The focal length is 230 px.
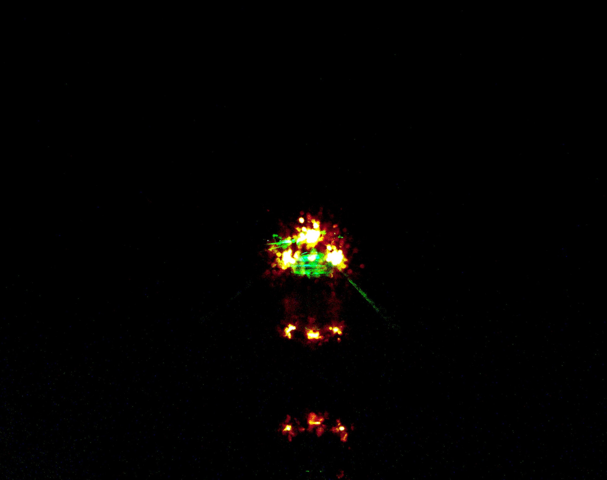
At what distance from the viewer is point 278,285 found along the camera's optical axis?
24.6 ft

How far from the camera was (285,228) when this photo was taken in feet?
24.2

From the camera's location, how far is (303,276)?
290 inches

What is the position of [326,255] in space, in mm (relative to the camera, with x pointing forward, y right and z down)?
(7345, 611, 533)

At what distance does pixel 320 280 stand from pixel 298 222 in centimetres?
198

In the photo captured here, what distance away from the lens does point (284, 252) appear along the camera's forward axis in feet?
24.3

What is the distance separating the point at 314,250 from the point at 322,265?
0.55 meters

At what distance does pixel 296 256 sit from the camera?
7.35 metres

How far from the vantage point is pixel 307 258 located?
7.35 metres

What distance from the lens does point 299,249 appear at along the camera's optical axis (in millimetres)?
7323

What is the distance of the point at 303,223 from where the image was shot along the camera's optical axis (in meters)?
7.37

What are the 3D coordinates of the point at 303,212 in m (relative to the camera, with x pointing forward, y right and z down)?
(7.33, -0.15, -0.83)

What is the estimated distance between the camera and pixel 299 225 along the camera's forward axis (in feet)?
24.2

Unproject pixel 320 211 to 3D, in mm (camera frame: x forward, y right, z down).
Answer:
(7388, 417, -863)
